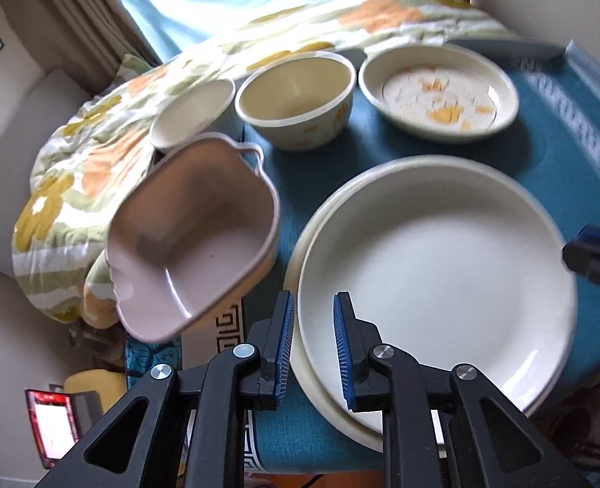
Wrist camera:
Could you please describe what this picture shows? A black gripper is held over several plates, bowls and a pinkish dish on a blue surface, with a floral-patterned bed cover behind them.
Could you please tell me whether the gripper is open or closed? It is open.
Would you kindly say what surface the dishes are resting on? A blue cloth-like surface with patterned trim.
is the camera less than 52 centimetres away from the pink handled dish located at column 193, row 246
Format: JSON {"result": true}
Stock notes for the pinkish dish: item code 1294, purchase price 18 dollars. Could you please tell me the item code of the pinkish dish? 1294
